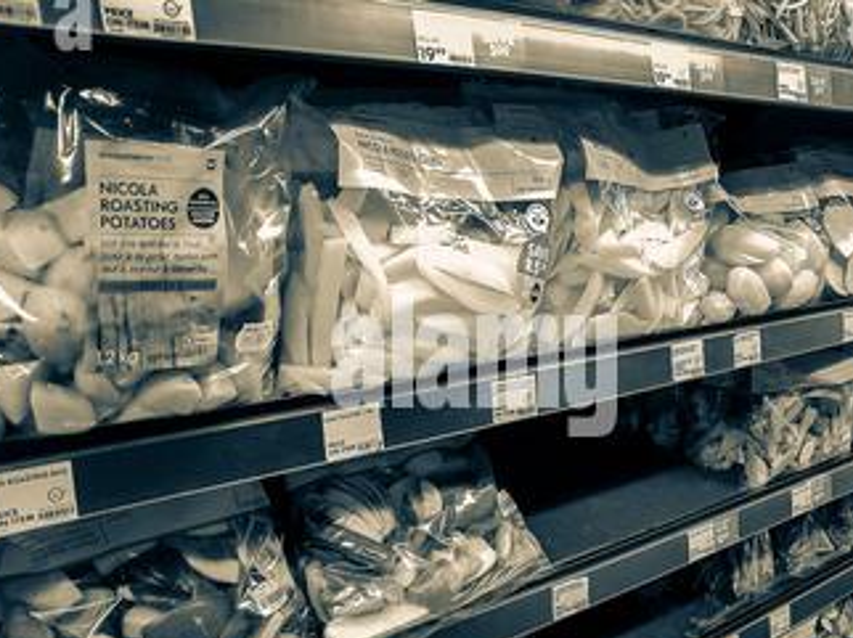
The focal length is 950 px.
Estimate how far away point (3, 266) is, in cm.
63.9
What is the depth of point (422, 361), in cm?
82.6
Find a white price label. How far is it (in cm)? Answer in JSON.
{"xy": [27, 501], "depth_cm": 65.0}
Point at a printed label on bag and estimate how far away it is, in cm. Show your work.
Pixel: (157, 252)
Opposite edges: (152, 144), (160, 369)
Span in the image = √((160 − 152)² + (369 − 144)²) = 225 px
Actual span ≈ 16.2 cm
Distance from the camera = focal length × actual span / span in the image = 950 × 16.2 / 225 = 68.4 cm
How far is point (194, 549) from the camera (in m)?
0.807
